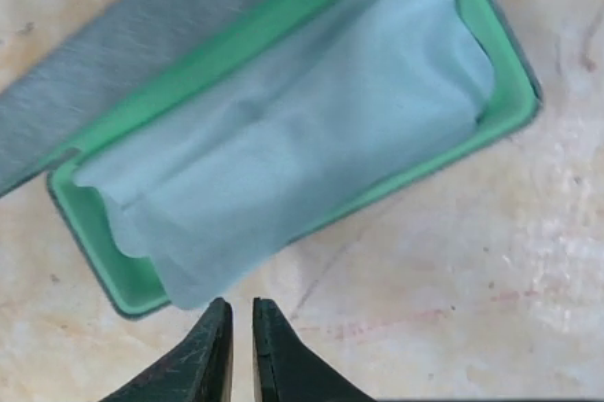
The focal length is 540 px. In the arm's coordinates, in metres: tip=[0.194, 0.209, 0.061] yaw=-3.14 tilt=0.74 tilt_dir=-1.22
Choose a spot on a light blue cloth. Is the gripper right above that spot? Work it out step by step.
Light blue cloth: pixel (382, 83)
Where the gripper would land: (289, 264)
Offset right in the picture ≈ 0.031 m
Offset up in the picture ≈ 0.064 m
Picture right, in the arm's axes = (cos(yaw), sin(yaw)) = (cos(-3.14), sin(-3.14)) = (-1.000, -0.002)
Picture up, in the arm's axes = (-sin(yaw), cos(yaw)) = (0.002, -1.000)
Move = offset right * picture right + offset up * picture up = 0.031 * (-1.000, -0.002) + 0.064 * (0.002, -1.000) = (-0.031, -0.064) m
New position = tip + move = (0.194, 0.209) + (-0.031, -0.064) = (0.163, 0.145) m
Length of the move = sqrt((-0.031)^2 + (-0.064)^2) = 0.071 m
Lined up (within 0.02 m)? 0.071 >= 0.02, so no
